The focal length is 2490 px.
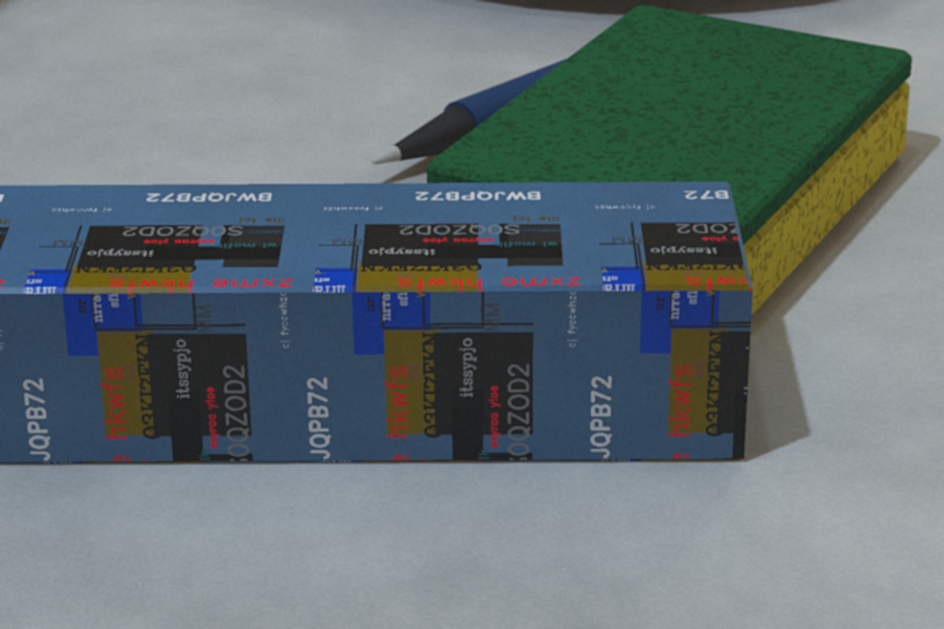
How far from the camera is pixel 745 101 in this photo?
533mm

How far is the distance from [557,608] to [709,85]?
0.17m

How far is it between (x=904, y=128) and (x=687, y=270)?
14.3cm

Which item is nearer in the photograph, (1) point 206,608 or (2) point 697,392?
(1) point 206,608

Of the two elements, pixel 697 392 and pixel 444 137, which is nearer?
pixel 697 392

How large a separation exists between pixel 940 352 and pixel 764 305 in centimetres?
3.8

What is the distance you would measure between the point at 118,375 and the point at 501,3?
0.815 ft

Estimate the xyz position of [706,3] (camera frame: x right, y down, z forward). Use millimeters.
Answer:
(62, -82, 659)

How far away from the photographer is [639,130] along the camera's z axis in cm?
52.0

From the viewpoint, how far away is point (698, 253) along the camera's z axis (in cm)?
44.4

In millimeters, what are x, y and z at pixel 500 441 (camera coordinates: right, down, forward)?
(5, 23, 446)

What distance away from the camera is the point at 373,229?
0.45 m

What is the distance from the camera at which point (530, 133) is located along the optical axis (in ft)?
1.70

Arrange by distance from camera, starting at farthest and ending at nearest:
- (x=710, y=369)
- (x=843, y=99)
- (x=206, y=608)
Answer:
(x=843, y=99)
(x=710, y=369)
(x=206, y=608)

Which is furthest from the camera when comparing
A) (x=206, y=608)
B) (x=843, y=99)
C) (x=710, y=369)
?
(x=843, y=99)

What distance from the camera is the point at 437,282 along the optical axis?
43.4 cm

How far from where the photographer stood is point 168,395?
442 millimetres

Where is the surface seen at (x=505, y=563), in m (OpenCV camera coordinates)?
(0.006, 0.042, 0.419)

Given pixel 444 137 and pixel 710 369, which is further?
pixel 444 137

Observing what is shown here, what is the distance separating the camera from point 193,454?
0.45 m

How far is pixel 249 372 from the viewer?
1.444 feet
